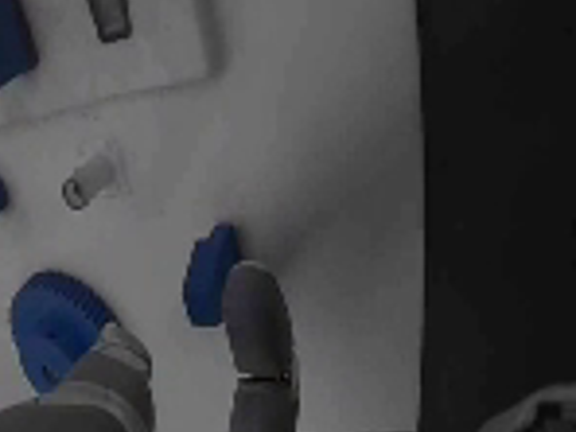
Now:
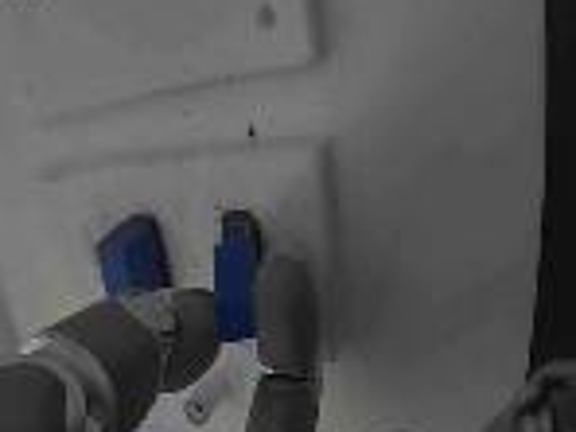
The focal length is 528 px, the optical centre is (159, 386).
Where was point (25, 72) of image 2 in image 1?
out of view
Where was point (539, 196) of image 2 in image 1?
out of view
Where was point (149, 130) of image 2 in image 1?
out of view
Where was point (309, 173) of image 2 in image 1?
out of view
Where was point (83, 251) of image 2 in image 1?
out of view
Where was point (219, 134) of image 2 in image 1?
out of view
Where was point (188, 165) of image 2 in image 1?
out of view
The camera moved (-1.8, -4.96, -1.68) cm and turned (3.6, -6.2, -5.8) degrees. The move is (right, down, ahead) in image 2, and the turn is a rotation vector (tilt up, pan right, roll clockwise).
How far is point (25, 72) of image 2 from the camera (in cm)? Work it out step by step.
In image 1: out of view, so can't triangulate
Depth by eye ~ 16.4 cm
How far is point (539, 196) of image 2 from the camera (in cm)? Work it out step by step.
In image 1: out of view, so can't triangulate
Depth by eye ~ 9.7 cm
